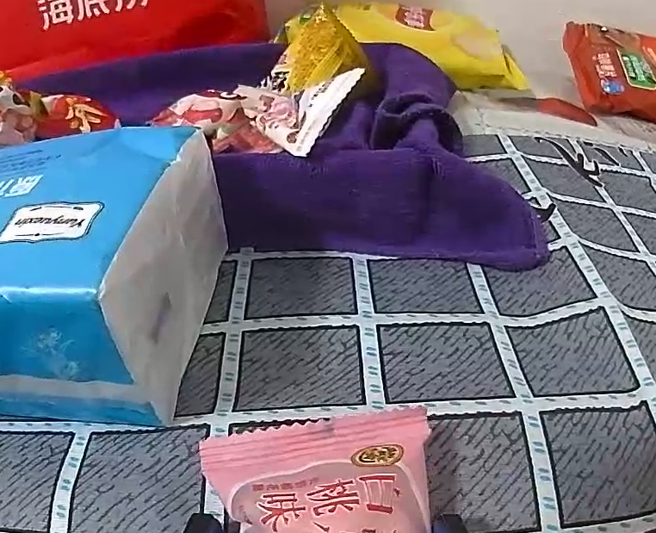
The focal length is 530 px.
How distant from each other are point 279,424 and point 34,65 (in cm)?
38.7

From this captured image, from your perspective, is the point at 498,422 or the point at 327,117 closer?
the point at 498,422

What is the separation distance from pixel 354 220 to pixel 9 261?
11.9 cm

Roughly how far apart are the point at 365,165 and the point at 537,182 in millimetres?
103

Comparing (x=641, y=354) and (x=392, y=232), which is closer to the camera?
(x=641, y=354)

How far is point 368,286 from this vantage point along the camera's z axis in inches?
7.28

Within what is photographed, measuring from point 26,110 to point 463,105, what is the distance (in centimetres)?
26.6

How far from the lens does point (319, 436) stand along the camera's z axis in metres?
0.116

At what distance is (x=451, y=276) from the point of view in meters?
0.190

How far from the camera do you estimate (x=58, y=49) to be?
1.183 ft

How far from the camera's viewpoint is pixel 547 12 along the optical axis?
433 millimetres

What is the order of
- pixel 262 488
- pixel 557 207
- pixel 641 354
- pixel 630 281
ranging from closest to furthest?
pixel 262 488
pixel 641 354
pixel 630 281
pixel 557 207

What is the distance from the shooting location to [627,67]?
1.197 ft

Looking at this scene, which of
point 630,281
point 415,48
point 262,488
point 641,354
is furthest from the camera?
point 415,48

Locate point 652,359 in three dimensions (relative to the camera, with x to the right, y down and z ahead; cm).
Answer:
(10.8, 2.5, 15.1)

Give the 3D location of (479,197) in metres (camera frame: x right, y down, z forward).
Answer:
(0.055, -0.027, 0.189)

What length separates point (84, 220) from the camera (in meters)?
0.120

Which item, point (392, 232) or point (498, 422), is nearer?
point (498, 422)

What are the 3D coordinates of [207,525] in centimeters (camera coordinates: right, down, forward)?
(-2.5, 5.3, 9.9)

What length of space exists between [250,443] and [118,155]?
92 mm

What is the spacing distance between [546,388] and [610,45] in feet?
1.227

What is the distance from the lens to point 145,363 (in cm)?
12.5

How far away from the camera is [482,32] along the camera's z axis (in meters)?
0.388
